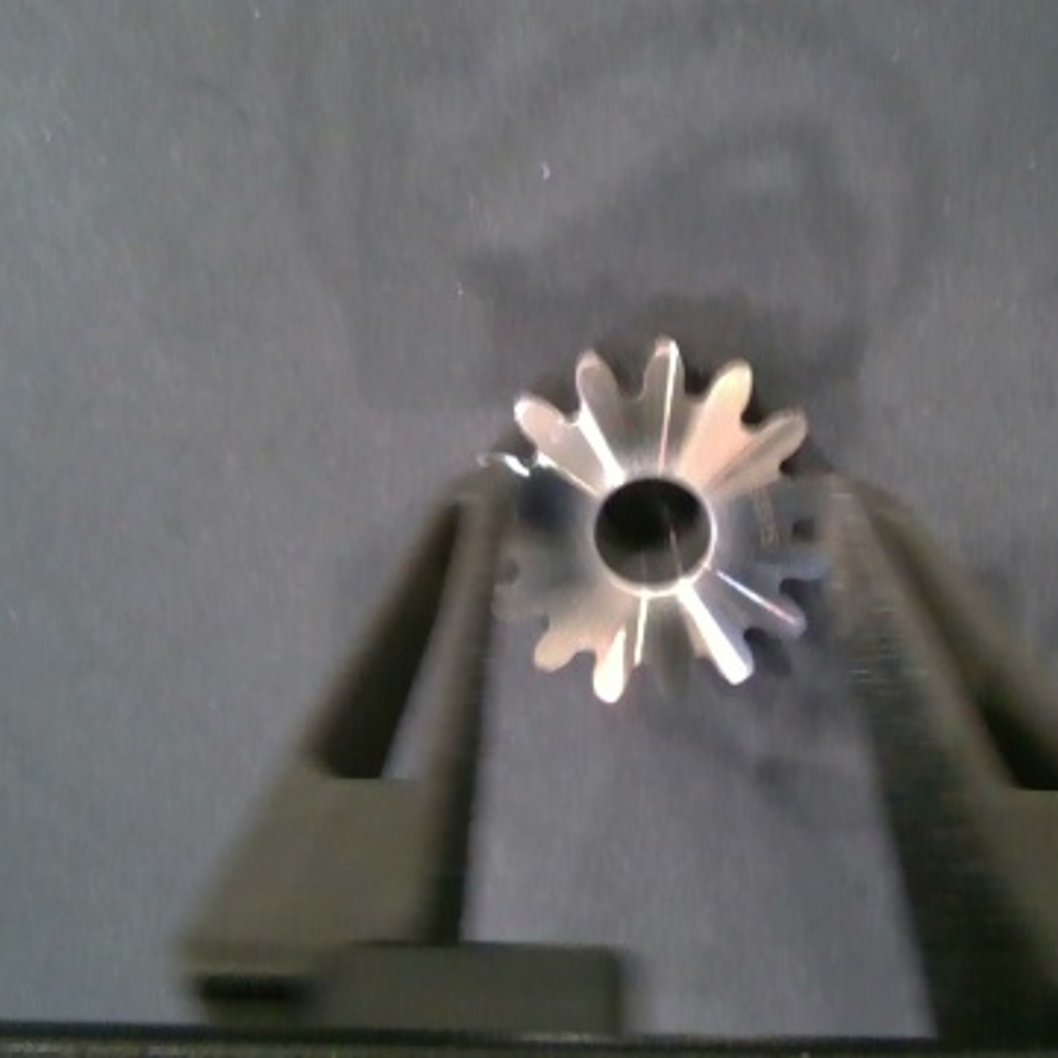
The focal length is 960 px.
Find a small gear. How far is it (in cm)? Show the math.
Position in the image: (653, 553)
Edges: (639, 394), (669, 678)
Span in the image = √((669 - 639)² + (678 - 394)²) = 286 px
True span ≈ 4.3 cm
Distance from the camera = focal length · true span / span in the image = 960 · 4.3 / 286 = 14.4 cm
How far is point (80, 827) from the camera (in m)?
0.18
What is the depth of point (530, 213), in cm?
15.1
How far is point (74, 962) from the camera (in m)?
0.19
